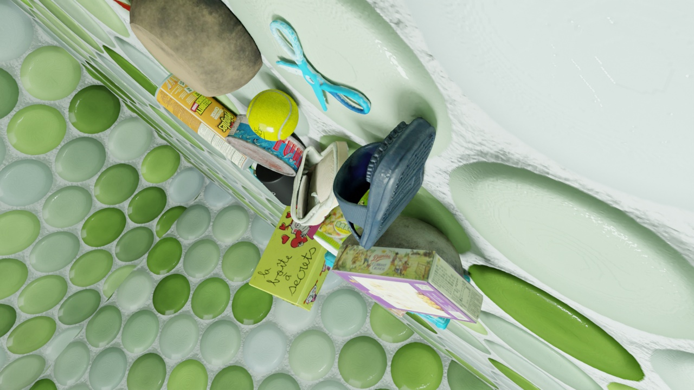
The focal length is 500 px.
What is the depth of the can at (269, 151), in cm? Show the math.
Opposite edges: (229, 131), (301, 162)
Physical size ~ 13.0 cm
Apparent size = sqrt((301 - 229)**2 + (162 - 131)**2) = 78 px
Distance = focal length * physical size / apparent size = 500 * 13.0 / 78 = 83.3 cm
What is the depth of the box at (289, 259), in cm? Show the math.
Opposite edges: (289, 207), (251, 286)
Physical size ~ 17.6 cm
Apparent size = sqrt((289 - 251)**2 + (286 - 207)**2) = 88 px
Distance = focal length * physical size / apparent size = 500 * 17.6 / 88 = 100.0 cm
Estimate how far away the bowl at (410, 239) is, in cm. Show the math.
Opposite edges: (343, 241), (464, 271)
Physical size ~ 17.7 cm
Apparent size = sqrt((464 - 343)**2 + (271 - 241)**2) = 125 px
Distance = focal length * physical size / apparent size = 500 * 17.7 / 125 = 70.8 cm
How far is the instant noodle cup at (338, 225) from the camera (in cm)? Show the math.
Opposite edges: (367, 191), (326, 249)
Physical size ~ 11.4 cm
Apparent size = sqrt((367 - 326)**2 + (249 - 191)**2) = 71 px
Distance = focal length * physical size / apparent size = 500 * 11.4 / 71 = 80.3 cm
